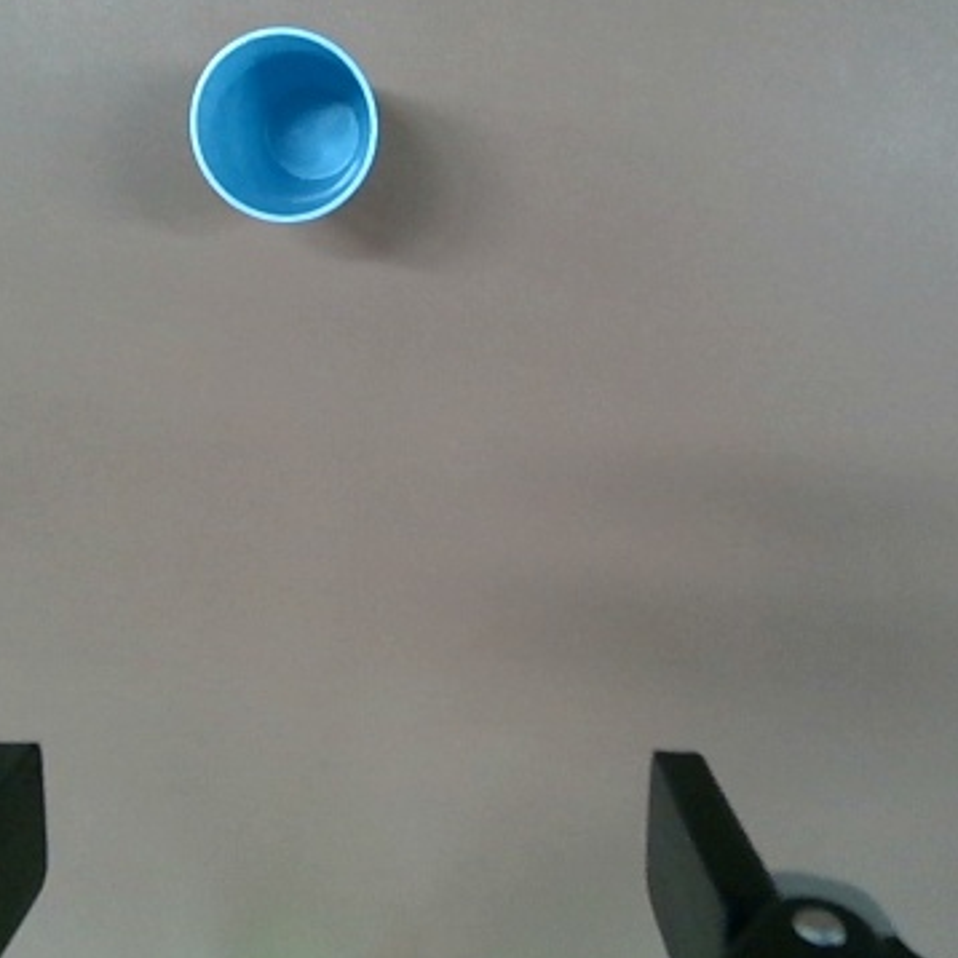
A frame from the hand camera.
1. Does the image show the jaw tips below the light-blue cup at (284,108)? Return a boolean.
True
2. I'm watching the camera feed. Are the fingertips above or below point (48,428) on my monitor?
Below
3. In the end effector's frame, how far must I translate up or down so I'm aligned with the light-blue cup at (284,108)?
162 millimeters up
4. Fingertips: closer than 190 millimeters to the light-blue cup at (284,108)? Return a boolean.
False
